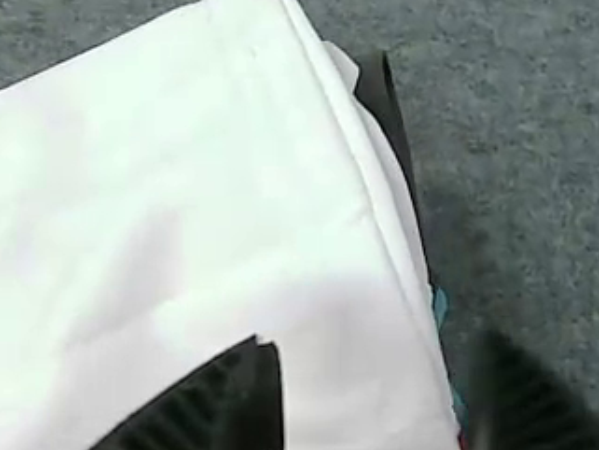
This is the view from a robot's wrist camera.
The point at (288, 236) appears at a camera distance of 8.9 inches.
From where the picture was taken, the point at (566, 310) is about 12.3 inches away.
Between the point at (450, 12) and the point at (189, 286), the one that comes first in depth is the point at (189, 286).
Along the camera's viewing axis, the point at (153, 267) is 9.5 inches out.
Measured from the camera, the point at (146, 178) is 10.1 inches away.
